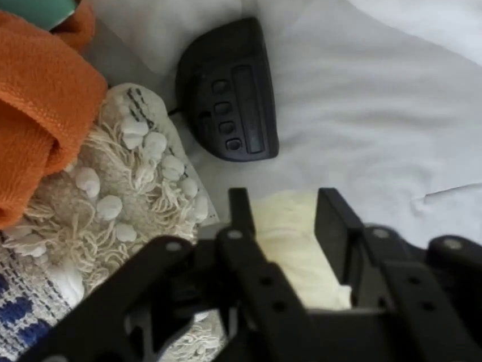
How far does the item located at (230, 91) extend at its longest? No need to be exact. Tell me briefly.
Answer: Roughly 9 cm at its longest.
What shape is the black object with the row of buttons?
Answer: It is roughly a half-circle, with one straight side and one curved side.
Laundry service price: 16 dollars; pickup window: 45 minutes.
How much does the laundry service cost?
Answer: The laundry service costs 16 dollars.
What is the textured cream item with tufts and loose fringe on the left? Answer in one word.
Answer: Textile
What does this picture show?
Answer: A black robotic gripper is held over a white sheet where a black device with buttons, a pale yellow item, a tufted cream textile and an orange cloth are lying.
